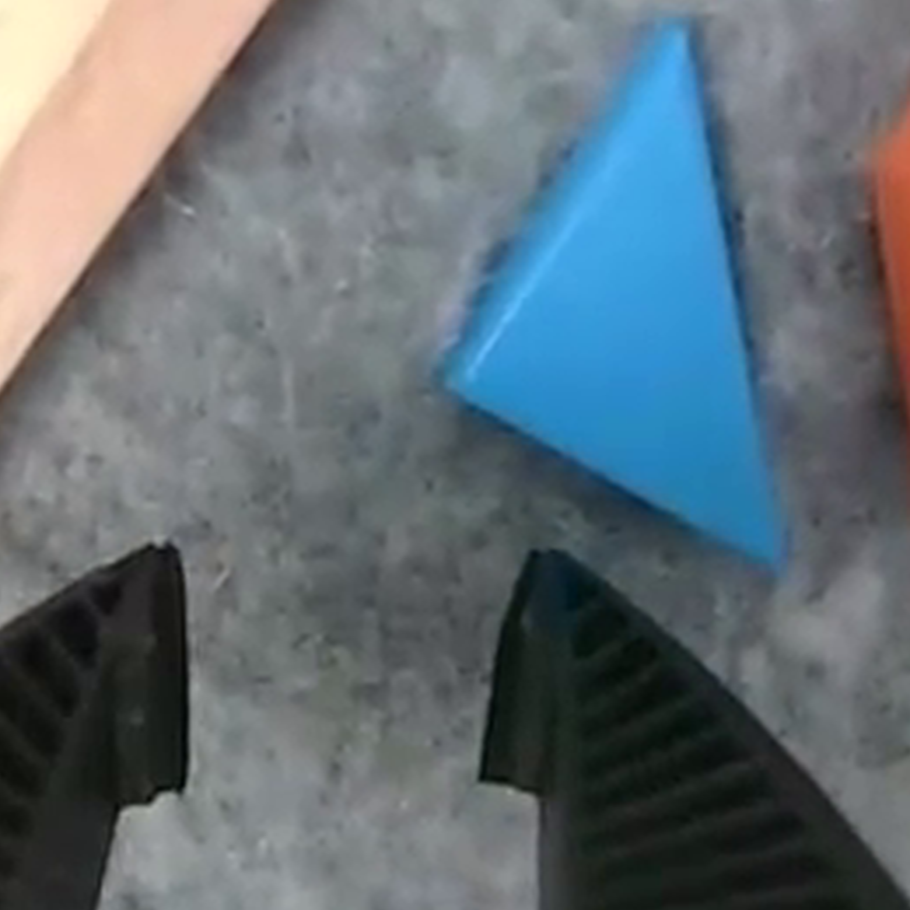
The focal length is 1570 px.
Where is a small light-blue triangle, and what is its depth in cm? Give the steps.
Pixel: (600, 344)
Opposite edges: (457, 345), (736, 292)
Span in pixels = sqrt((736 - 457)**2 + (345 - 292)**2) = 284 px
Real span ~ 2.3 cm
Distance = focal length * real span / span in pixels = 1570 * 2.3 / 284 = 12.7 cm
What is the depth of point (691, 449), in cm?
13.1
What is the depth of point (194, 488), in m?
0.139
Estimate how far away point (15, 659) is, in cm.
11.0
